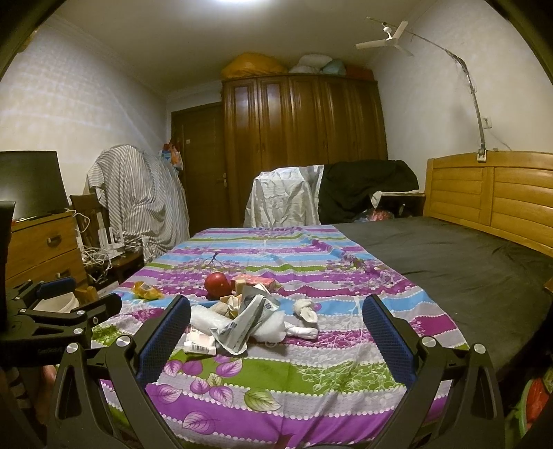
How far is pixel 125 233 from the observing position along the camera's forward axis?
1.35 m

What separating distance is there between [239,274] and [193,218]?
7.936ft

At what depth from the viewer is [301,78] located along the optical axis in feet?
6.73

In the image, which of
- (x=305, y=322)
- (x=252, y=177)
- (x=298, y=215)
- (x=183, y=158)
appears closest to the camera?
(x=305, y=322)

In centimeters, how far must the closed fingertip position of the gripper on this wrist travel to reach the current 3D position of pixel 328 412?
22.1

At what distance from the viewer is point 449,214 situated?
1239mm

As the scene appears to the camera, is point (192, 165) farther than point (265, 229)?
Yes

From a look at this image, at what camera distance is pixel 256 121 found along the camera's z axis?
2.19 metres

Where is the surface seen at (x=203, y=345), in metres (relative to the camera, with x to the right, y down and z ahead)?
(-0.130, 0.194, 0.329)

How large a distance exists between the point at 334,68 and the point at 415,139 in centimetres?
136.2

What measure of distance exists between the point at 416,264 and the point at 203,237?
3.876 feet

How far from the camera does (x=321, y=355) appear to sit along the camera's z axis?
0.32m

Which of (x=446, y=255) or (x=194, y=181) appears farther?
(x=194, y=181)

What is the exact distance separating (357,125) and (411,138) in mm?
736

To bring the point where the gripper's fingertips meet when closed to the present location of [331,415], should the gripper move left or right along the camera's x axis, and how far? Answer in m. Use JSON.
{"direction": "right", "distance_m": 0.072}

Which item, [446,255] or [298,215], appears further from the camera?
[298,215]

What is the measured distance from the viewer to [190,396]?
0.22m

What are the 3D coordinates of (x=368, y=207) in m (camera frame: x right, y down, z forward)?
(0.835, -0.271, 1.804)

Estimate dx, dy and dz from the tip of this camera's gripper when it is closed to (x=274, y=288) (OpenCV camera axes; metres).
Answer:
(-0.006, 0.112, 0.470)

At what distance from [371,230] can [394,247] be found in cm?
37.8

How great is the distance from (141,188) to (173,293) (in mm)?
1390

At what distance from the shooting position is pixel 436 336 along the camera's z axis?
0.984 feet

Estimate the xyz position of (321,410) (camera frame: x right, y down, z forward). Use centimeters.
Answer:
(5.9, 22.7, 20.4)

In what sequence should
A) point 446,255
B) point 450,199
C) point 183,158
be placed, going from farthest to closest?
1. point 183,158
2. point 450,199
3. point 446,255

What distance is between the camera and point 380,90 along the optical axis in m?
2.03

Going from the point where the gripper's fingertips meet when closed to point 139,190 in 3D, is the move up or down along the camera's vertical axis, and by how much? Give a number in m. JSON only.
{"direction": "up", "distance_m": 0.426}

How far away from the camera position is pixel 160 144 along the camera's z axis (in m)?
2.48
